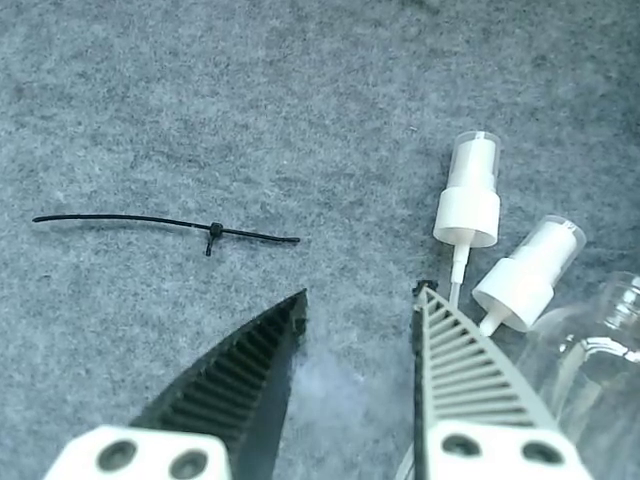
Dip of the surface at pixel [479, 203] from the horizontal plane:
10 deg
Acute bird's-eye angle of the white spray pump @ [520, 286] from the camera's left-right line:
49 deg
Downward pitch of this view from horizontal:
77 deg
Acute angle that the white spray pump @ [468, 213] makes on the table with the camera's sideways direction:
79 deg
